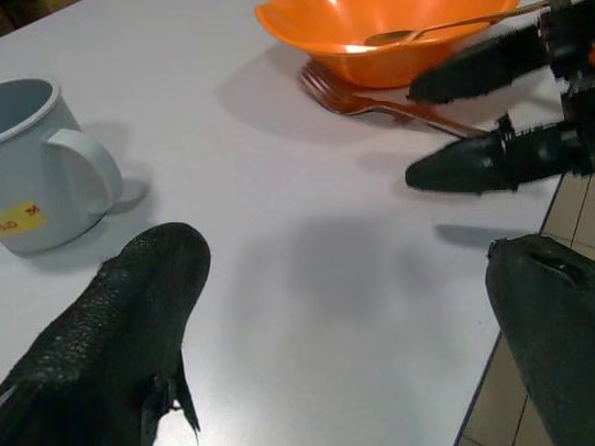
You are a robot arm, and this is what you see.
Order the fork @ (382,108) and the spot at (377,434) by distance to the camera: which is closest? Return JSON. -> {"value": "spot at (377,434)"}
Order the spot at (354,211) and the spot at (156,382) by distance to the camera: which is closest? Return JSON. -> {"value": "spot at (156,382)"}
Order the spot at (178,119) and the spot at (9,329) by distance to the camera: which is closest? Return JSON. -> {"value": "spot at (9,329)"}
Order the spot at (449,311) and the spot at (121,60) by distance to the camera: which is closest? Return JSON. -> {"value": "spot at (449,311)"}
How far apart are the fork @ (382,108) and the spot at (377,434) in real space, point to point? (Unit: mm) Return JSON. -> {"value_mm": 222}
